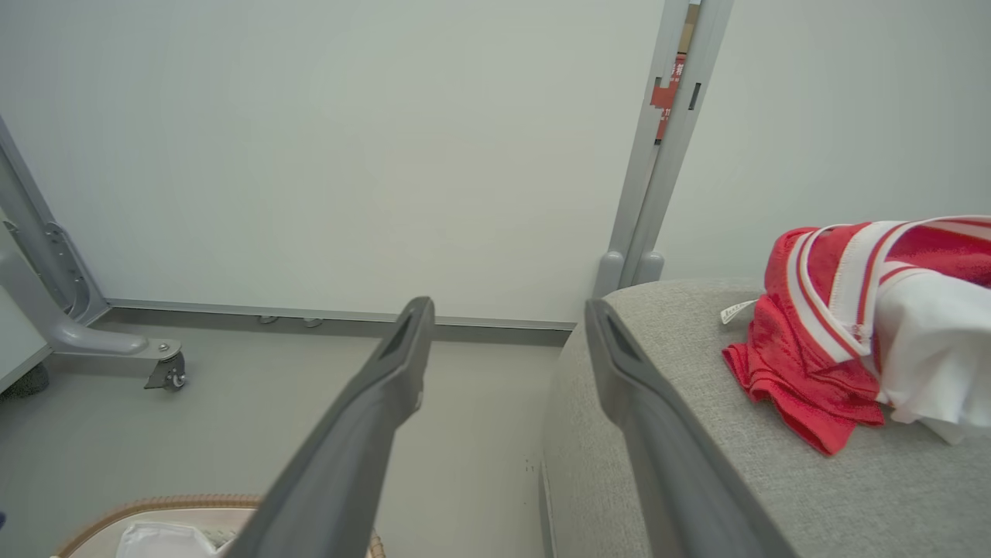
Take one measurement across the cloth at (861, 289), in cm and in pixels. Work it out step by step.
Actual size ≈ 13.2 cm
Endpoints: (774, 405), (914, 221)
Size in pixels = √((914 − 774)² + (405 − 221)²) = 231 px
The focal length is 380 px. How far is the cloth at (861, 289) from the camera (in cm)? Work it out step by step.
Depth = focal length × actual size / size in pixels = 380 × 13.2 / 231 = 21.7 cm
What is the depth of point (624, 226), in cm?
62.3
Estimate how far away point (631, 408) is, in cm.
7.6
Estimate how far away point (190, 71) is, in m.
0.501
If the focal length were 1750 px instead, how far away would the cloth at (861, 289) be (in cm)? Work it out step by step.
Depth = focal length × actual size / size in pixels = 1750 × 13.2 / 231 = 100.0 cm
